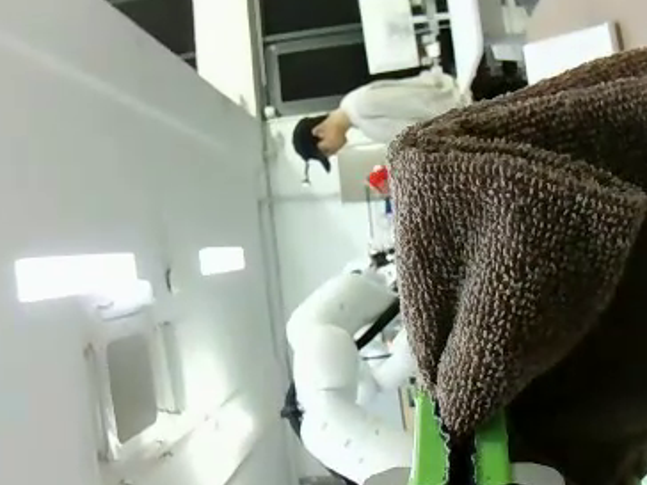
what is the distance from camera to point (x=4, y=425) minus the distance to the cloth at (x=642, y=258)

2.00 metres

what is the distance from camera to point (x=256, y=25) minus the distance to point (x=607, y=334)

5.67 metres

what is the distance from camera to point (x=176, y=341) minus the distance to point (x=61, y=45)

0.91 metres

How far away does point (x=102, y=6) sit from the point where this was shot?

3.25 metres

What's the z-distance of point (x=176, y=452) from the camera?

3.46 metres

